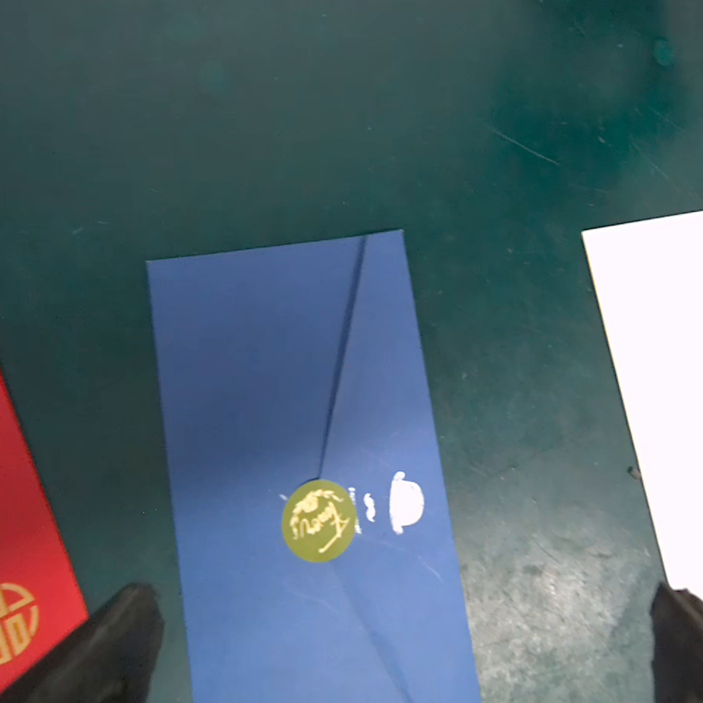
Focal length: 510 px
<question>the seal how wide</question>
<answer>3.0 centimeters</answer>
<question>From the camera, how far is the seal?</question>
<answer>20.8 centimeters</answer>
